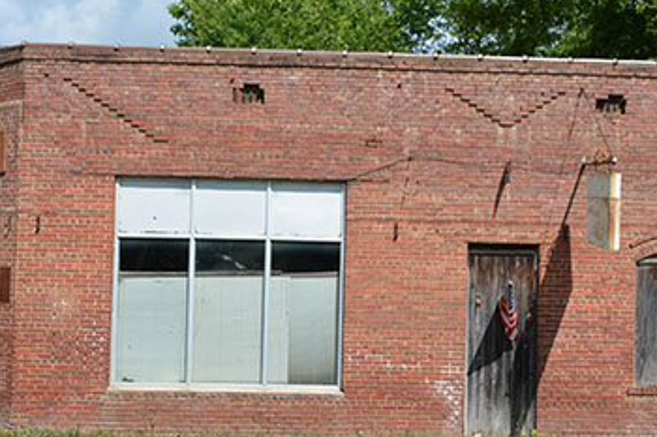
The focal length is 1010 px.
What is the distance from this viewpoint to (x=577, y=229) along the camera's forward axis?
43.0 ft

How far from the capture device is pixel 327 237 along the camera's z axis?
1321 centimetres

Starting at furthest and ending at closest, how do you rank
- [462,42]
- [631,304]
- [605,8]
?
[462,42] > [605,8] > [631,304]

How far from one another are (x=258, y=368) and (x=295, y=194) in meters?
2.32

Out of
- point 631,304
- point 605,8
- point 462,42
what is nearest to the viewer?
point 631,304

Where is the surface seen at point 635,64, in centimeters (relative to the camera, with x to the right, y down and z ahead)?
(400, -201, 1308)

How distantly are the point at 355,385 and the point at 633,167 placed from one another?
4.62 metres

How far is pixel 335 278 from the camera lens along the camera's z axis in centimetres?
1322

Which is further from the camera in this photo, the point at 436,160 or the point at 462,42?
the point at 462,42

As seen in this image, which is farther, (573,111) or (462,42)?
(462,42)

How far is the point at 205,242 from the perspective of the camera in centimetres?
1324

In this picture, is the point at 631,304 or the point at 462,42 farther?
the point at 462,42

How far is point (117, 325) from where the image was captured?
43.3ft

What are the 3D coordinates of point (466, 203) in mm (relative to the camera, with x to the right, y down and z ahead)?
(1795, -195, 13097)

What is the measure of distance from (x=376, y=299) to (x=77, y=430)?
13.6ft

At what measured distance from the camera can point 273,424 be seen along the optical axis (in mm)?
12824

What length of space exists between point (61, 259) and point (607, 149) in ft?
23.7

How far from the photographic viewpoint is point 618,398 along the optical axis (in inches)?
508

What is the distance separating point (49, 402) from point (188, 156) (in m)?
3.59

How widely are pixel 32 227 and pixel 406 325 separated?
4.96 meters

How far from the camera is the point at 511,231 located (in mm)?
13083

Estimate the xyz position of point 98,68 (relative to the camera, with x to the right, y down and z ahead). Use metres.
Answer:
(-2.95, -1.93, 13.20)

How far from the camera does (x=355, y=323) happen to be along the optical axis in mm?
12997
